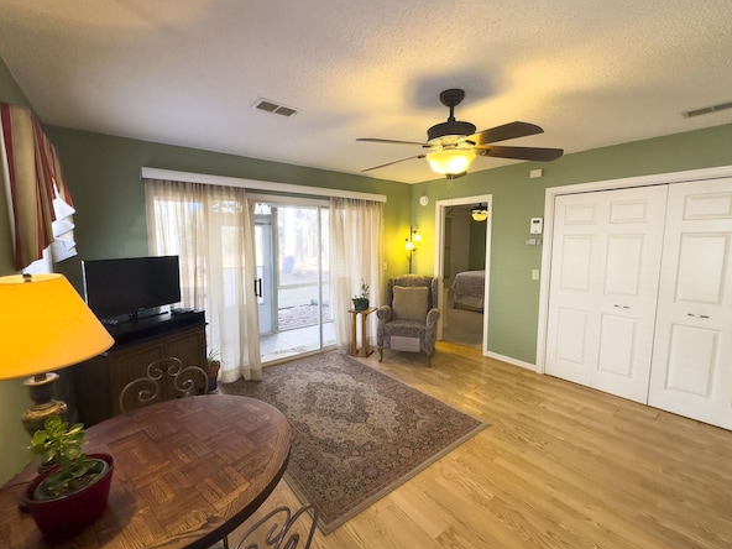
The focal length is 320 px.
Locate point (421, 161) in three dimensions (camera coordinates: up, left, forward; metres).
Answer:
(1.31, -0.64, 3.66)

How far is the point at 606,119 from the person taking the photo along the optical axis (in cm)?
247

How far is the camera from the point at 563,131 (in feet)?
9.01

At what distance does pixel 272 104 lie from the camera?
7.18ft

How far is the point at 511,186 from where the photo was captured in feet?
12.8

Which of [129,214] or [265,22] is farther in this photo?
[129,214]

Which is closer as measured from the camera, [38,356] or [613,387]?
[38,356]

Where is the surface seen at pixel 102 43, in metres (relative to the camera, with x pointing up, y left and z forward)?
(1.12, 1.28, 1.53)

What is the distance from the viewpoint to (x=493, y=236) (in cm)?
410

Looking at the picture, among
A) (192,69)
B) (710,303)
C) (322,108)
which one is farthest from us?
(710,303)

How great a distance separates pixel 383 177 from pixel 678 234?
130 inches

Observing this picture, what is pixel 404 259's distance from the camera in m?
5.23

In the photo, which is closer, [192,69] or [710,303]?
[192,69]

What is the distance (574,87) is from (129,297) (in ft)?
11.6

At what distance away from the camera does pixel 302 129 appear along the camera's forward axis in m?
2.67

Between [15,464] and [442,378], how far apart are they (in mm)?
3297

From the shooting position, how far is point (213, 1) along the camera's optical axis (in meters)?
1.26

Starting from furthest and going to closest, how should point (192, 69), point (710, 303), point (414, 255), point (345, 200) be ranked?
point (414, 255), point (345, 200), point (710, 303), point (192, 69)

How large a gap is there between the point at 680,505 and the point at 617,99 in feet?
8.46

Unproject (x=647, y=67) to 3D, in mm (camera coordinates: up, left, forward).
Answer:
(1131, -1536, 1724)

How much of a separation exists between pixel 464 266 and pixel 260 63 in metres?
7.42

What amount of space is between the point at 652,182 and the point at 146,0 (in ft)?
12.7

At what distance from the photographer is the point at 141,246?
2988mm
